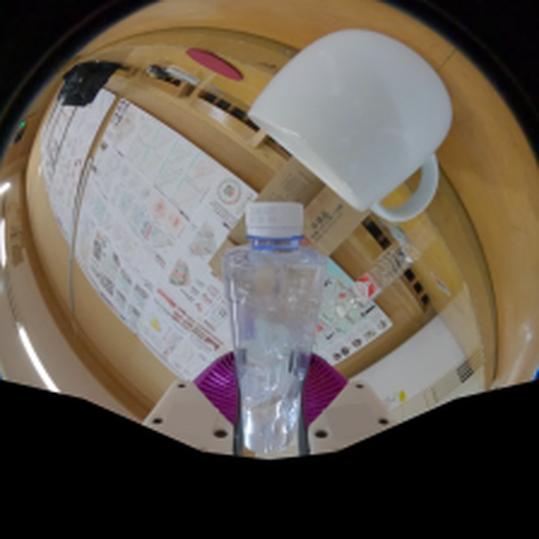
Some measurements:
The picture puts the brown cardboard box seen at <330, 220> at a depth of 43 cm.
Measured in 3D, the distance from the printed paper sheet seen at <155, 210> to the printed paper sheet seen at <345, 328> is 90 cm.
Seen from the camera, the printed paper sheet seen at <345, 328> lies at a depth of 77 cm.
